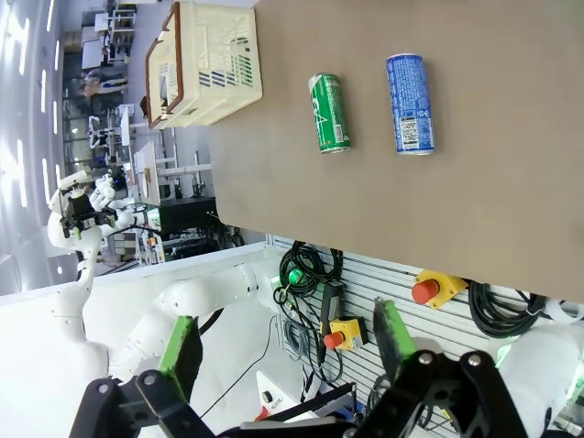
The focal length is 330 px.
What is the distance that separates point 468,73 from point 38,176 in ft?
18.816

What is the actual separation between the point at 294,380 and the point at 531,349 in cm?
171.7

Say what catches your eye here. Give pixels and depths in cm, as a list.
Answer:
- green can (330, 113): 52.4 cm
- Shopping basket (208, 62): 67.3 cm
- blue can (409, 103): 39.2 cm

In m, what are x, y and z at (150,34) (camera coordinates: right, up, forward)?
(-2.362, 3.110, 4.614)

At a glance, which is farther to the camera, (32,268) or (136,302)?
(32,268)

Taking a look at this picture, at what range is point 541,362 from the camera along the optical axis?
1.164 feet

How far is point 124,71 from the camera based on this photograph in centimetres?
594.3

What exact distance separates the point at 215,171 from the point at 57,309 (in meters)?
0.662

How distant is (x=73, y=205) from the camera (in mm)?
730

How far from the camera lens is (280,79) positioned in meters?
0.692

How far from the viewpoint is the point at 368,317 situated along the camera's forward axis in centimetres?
79.1

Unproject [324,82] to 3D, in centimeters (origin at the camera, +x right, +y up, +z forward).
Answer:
(5.3, 22.7, 52.0)

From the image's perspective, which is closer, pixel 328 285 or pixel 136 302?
pixel 328 285

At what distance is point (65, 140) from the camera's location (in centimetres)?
550.6

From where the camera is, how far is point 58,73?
5.197 m

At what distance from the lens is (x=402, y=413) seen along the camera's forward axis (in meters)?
0.076

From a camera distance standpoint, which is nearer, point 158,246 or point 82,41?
point 158,246

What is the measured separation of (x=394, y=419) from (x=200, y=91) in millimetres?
729
